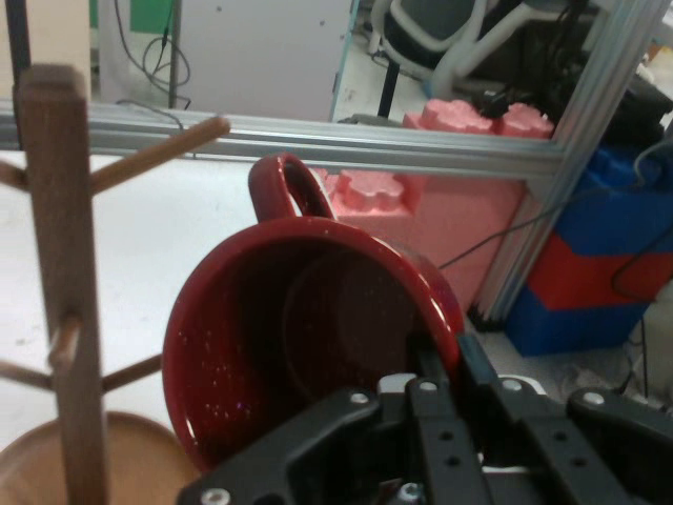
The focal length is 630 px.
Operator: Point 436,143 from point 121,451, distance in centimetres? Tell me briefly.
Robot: Looks like 80.0 cm.
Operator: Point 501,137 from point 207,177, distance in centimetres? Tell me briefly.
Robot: Looks like 62.5 cm.
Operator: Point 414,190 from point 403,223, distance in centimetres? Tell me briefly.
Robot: Looks like 7.1 cm.
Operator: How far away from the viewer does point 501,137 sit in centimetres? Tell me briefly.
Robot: Around 118.6 cm.
